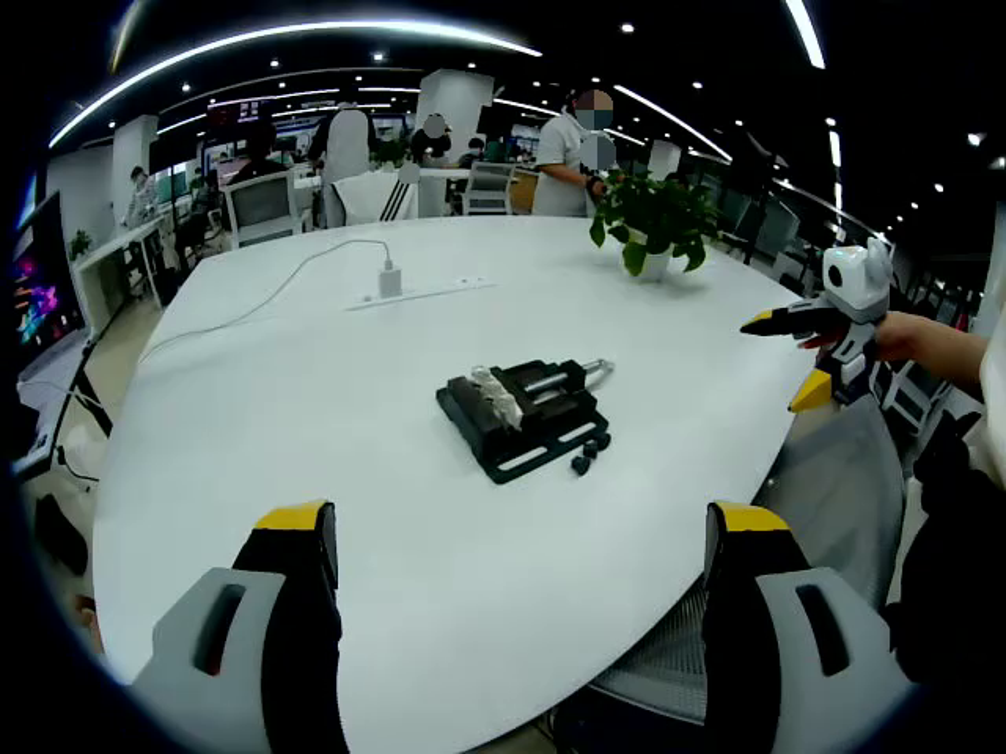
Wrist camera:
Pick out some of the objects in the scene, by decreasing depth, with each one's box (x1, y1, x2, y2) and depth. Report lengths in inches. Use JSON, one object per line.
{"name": "computer monitor", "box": [476, 105, 516, 140], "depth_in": 128.5}
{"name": "white office chair", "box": [462, 162, 517, 215], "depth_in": 111.4}
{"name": "white office chair", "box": [223, 171, 302, 250], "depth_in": 52.0}
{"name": "white office chair", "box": [333, 170, 418, 226], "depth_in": 38.7}
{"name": "green potted plant", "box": [589, 171, 718, 280], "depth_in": 26.8}
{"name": "white power adapter", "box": [379, 258, 402, 298], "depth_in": 20.6}

